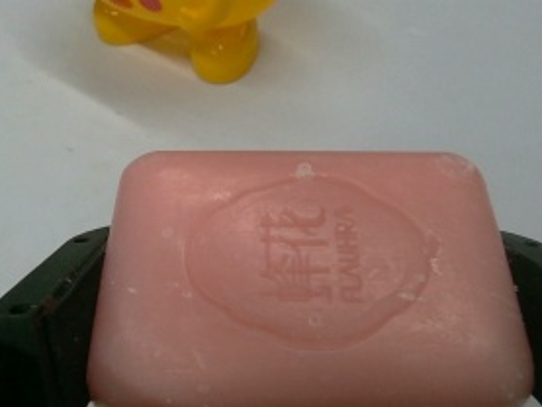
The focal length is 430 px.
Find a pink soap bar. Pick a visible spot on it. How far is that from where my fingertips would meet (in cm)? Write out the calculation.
Where the fingertips would meet: pixel (296, 267), depth: about 11.2 cm
Pink soap bar: pixel (310, 294), depth: about 7.3 cm
Forward = object depth - fingertip depth = 7.3 - 11.2 = -3.9 cm
Right of the fingertips: about -0.1 cm
Down from the fingertips: about 0.2 cm
Distance = sqrt(forward^2 + right^2 + down^2) = sqrt((-3.9)^2 + (-0.1)^2 + 0.2^2) = 3.9 cm
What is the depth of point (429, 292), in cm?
7.4
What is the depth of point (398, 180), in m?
0.085
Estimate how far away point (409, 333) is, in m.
0.070
